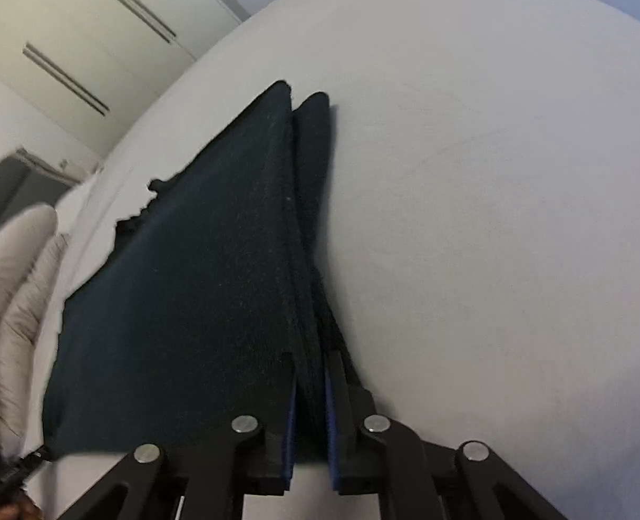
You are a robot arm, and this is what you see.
distance camera to the garment near (205, 282): 18.0 cm.
the point at (541, 44) or the point at (398, 354) nearer camera: The point at (398, 354).
depth at the point at (363, 136): 17.6 cm.
the point at (184, 92) z distance from camera: 76.1 cm.
the point at (338, 377) distance from lens: 9.9 cm.
distance camera to the point at (436, 209): 12.5 cm.
the point at (453, 298) depth estimate: 10.3 cm.
